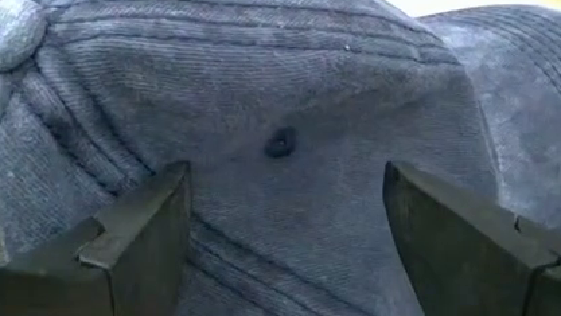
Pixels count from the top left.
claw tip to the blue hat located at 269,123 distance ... 14 millimetres
